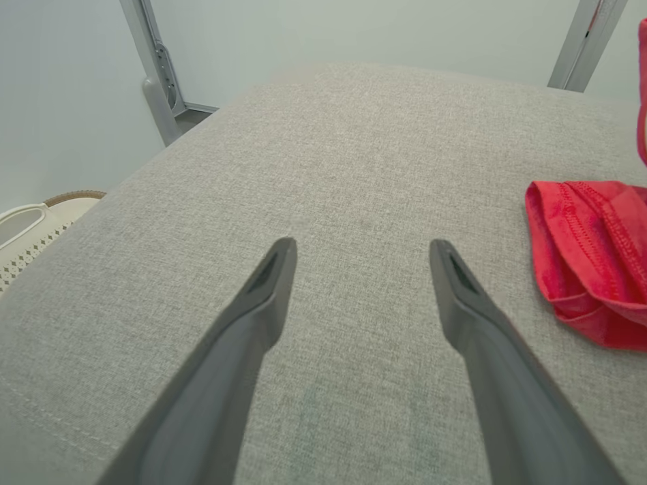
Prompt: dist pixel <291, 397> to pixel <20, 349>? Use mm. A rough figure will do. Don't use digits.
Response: One hundred fifty-eight millimetres

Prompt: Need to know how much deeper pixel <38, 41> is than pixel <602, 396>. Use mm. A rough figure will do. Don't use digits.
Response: Three hundred sixty-three millimetres

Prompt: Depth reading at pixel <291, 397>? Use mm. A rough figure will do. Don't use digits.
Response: One hundred fifty-four millimetres

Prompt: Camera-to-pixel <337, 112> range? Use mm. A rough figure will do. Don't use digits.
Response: Three hundred seventeen millimetres

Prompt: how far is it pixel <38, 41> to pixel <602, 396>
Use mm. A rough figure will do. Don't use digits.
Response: Seven hundred sixty-two millimetres

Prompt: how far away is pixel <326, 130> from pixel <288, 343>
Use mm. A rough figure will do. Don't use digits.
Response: One hundred ninety-six millimetres

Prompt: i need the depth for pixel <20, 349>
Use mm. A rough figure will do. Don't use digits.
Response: One hundred ninety-two millimetres

